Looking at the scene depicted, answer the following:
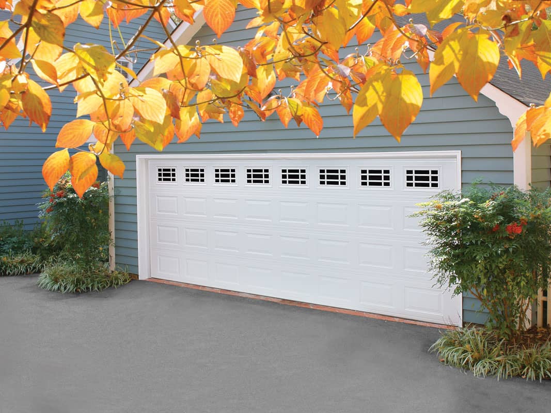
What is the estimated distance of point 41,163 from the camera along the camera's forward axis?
1327 cm

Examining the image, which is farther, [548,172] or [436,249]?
[548,172]

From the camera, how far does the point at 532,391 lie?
16.7ft

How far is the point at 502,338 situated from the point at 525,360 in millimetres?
445

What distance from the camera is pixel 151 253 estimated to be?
33.3ft

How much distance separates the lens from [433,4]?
3.90 feet

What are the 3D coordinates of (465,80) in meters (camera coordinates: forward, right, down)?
(1.04, 0.34, -0.22)

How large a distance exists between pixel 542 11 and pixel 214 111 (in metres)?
1.12

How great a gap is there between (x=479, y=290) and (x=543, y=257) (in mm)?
1022

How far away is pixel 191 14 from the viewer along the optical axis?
1.68m

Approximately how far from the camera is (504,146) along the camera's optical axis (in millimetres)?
6475

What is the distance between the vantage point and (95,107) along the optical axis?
1.40 meters

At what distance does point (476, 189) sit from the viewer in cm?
611

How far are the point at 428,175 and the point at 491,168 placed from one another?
0.79m

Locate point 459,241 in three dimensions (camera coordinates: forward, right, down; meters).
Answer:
(5.89, 1.87, 0.35)

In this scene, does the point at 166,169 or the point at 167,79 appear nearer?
the point at 167,79

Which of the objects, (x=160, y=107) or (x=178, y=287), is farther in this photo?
(x=178, y=287)

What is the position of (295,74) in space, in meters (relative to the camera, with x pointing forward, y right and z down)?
(2.02, 0.07, -0.46)

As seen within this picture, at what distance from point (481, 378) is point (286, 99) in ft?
13.9

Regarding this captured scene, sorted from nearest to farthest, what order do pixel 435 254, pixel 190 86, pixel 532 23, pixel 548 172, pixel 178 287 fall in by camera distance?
1. pixel 532 23
2. pixel 190 86
3. pixel 435 254
4. pixel 548 172
5. pixel 178 287

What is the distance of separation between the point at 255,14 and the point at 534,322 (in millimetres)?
5565

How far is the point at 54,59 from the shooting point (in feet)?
4.62

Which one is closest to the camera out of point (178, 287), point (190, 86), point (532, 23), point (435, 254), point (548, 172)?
point (532, 23)
